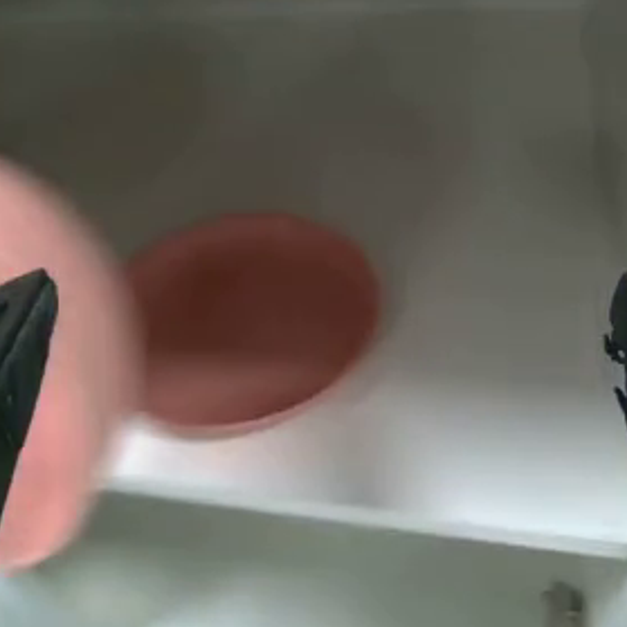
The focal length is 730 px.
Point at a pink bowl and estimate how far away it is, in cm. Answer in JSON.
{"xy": [255, 286], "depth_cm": 42.9}
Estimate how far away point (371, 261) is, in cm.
43.7
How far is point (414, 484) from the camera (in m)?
0.348
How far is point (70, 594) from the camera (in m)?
0.626
